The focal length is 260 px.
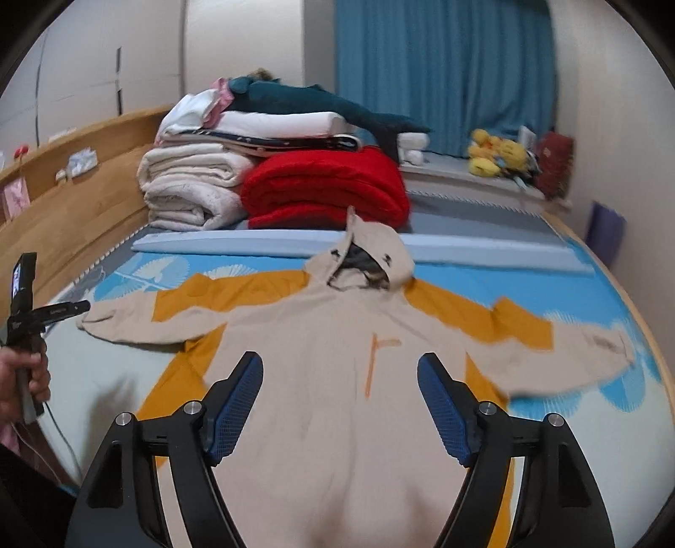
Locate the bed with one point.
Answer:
(591, 405)

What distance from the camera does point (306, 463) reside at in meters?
0.278

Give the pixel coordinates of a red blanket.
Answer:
(325, 185)

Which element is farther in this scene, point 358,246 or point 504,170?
point 504,170

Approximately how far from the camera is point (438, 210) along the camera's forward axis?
101.7 centimetres

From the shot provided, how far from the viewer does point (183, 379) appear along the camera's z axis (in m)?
0.387

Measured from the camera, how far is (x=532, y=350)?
1.337ft

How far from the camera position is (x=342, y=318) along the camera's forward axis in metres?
0.511

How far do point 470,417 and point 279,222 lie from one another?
85.6cm

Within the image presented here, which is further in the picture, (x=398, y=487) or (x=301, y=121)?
(x=301, y=121)

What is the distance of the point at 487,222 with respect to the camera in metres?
0.952

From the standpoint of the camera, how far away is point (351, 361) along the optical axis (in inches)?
17.03

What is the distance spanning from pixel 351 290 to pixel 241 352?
0.884 feet

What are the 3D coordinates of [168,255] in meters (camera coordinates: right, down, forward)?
(-0.607, -0.106, 0.780)

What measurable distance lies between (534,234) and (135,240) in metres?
1.767

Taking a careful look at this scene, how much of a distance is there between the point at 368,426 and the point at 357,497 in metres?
0.109

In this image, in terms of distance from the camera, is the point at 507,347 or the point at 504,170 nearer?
the point at 507,347

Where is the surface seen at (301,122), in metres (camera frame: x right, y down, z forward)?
(-0.127, -0.548, 0.751)

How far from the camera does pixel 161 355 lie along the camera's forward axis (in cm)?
43.6
